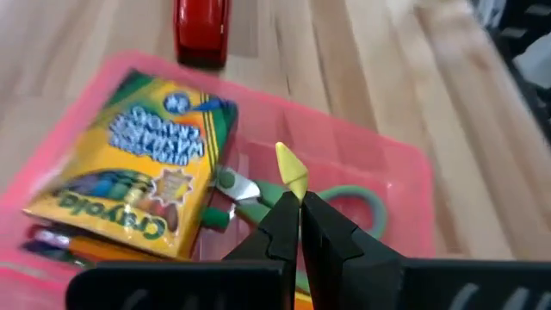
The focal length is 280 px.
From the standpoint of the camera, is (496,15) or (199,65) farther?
(496,15)

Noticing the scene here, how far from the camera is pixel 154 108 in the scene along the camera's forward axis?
0.174 m

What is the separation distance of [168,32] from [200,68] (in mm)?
47

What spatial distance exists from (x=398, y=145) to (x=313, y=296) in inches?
7.20

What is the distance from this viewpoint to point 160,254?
0.138 meters

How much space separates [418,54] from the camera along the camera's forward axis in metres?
0.294

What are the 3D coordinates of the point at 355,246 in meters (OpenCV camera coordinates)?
(0.018, 0.021, 0.064)

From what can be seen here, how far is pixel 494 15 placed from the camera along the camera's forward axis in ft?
1.132

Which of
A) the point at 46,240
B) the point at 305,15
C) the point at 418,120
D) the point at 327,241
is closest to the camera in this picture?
the point at 327,241

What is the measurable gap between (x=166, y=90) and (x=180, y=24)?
5.4 cm

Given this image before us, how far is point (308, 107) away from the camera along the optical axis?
231mm

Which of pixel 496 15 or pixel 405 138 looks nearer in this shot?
pixel 405 138

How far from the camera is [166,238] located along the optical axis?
141 millimetres

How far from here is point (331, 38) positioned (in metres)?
0.276

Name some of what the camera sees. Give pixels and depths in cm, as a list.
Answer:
- yellow-green crayon box (142, 164): 15.6 cm
- green-handled scissors (357, 202): 20.1 cm

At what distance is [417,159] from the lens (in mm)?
231

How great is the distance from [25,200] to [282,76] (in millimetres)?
195

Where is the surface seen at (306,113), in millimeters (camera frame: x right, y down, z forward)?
(24, -36, 228)
